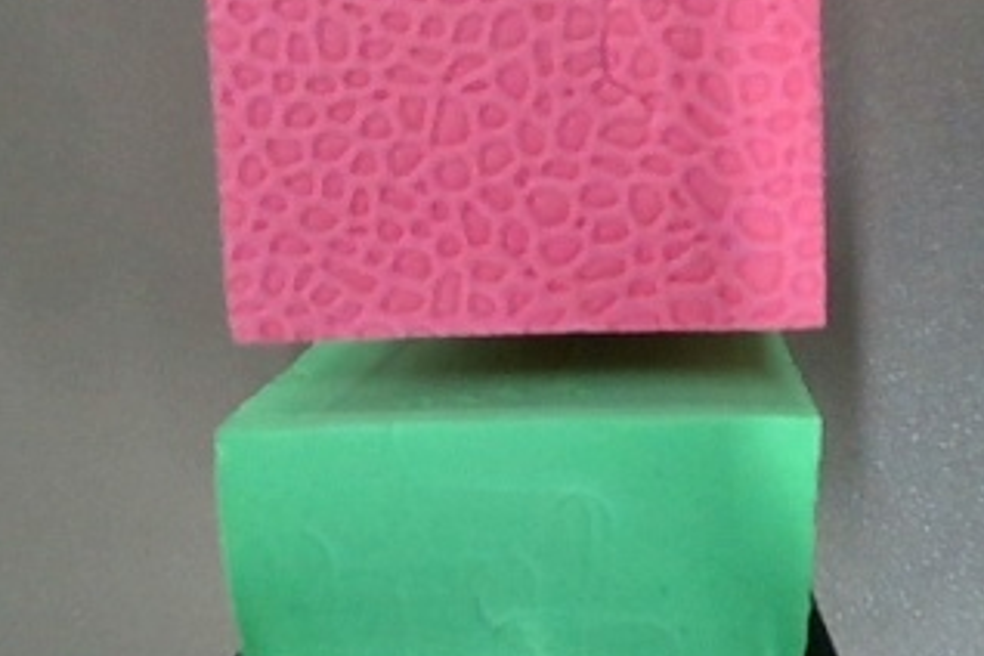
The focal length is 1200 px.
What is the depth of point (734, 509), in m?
0.113
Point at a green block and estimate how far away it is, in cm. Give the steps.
Pixel: (524, 558)
Opposite edges: (242, 638), (802, 638)
Size in pixels = 802 − 242 = 560 px
True size ≈ 5.5 cm
Depth = focal length × true size / size in pixels = 1200 × 5.5 / 560 = 11.8 cm
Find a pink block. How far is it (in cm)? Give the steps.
Pixel: (515, 1)
Opposite edges: (208, 31), (817, 15)
Size in pixels = √((817 − 208)² + (31 − 15)²) = 609 px
True size ≈ 5.6 cm
Depth = focal length × true size / size in pixels = 1200 × 5.6 / 609 = 11.0 cm
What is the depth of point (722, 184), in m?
0.111
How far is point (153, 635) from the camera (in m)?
0.191
